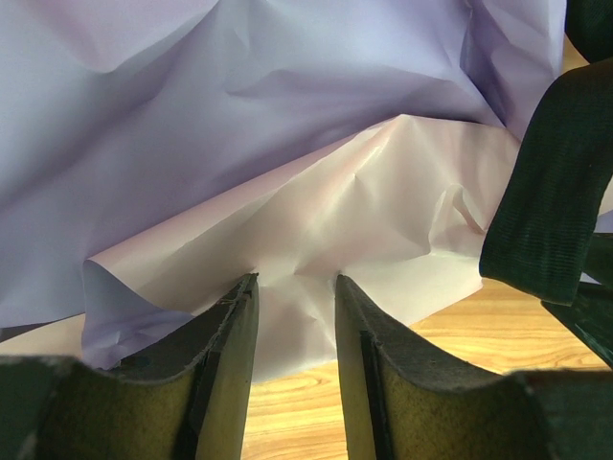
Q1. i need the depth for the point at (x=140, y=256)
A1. From the lens, the point at (x=140, y=256) is about 117mm away.

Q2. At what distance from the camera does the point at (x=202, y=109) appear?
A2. The range from the camera to the point at (x=202, y=109) is 119mm.

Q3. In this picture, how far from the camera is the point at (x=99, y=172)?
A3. The distance between the camera and the point at (x=99, y=172) comes out to 117mm.

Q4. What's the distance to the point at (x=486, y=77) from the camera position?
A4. The estimated depth of the point at (x=486, y=77) from the camera is 137mm.

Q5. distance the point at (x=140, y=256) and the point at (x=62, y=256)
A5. Measured point to point, the point at (x=140, y=256) and the point at (x=62, y=256) are 27mm apart.

